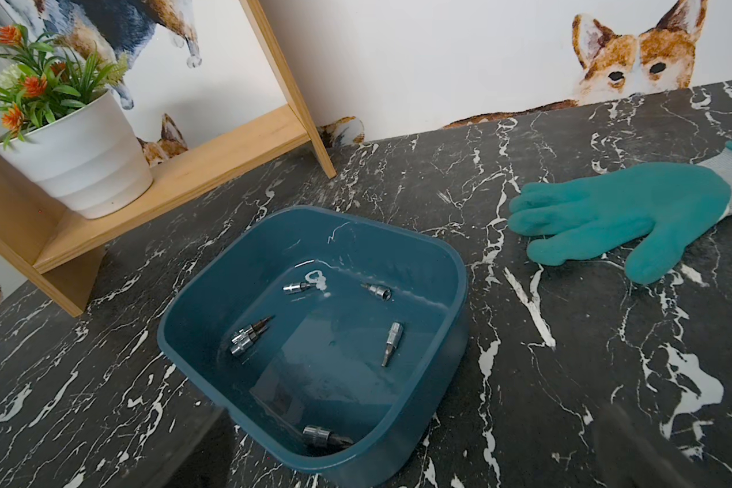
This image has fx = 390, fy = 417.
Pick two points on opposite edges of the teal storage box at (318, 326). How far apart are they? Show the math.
Physical size ≈ 17.2 cm
Opposite edges: (257, 442), (374, 220)
Size in the image = √((374 - 257)² + (442 - 220)²) = 251 px
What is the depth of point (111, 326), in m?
0.451
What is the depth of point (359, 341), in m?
0.328
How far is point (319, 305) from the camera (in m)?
0.372
